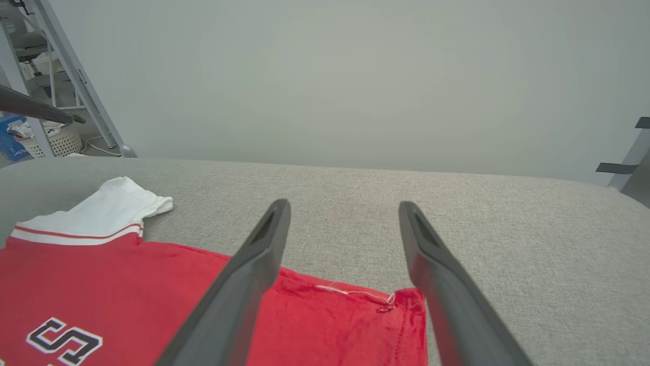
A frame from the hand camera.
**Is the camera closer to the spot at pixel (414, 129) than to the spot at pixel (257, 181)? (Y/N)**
N.

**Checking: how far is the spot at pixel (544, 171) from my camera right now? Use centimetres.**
50.9cm.

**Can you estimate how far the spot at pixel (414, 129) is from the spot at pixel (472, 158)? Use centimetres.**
13.0cm.

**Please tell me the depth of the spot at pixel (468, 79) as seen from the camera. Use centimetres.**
45.4cm.

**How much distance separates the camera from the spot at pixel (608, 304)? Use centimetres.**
19.9cm.

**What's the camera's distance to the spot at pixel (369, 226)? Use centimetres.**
28.8cm.

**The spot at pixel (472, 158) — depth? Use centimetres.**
53.4cm.

